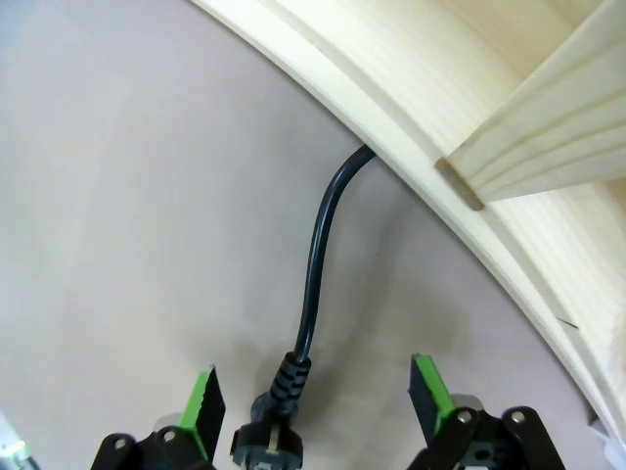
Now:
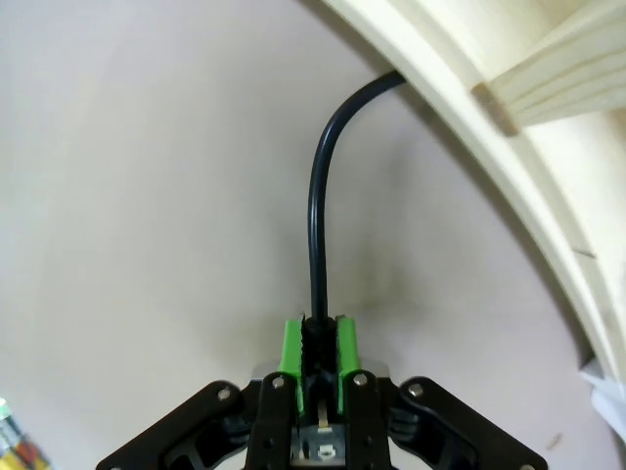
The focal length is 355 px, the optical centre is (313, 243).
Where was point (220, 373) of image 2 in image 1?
hidden
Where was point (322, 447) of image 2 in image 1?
out of view
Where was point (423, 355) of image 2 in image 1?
hidden
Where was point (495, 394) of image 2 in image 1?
hidden
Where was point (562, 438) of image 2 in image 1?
out of view
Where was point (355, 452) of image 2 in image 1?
on the gripper
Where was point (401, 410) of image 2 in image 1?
on the gripper
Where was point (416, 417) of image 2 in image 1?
on the gripper
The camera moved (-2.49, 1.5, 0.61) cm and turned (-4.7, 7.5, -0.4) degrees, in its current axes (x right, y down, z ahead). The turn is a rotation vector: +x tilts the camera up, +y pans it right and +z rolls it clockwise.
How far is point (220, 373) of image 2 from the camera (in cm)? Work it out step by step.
In image 1: hidden, so can't triangulate
Depth ~ 18.5 cm
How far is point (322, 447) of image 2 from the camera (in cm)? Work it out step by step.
In image 1: out of view, so can't triangulate
Depth ~ 10.4 cm
